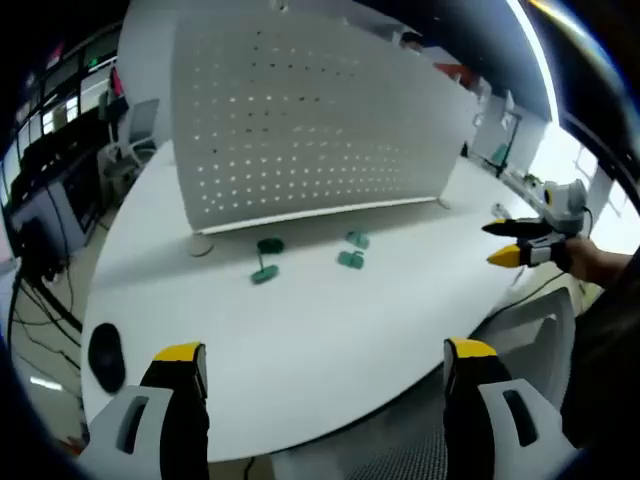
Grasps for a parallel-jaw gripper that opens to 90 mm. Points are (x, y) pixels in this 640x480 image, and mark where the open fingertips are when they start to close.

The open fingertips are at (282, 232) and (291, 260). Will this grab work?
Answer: No

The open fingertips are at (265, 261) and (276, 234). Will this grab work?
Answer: Yes

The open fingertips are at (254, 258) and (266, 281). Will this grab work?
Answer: Yes

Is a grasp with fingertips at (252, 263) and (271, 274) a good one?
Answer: Yes

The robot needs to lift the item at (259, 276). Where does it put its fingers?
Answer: [[263, 280], [266, 258]]

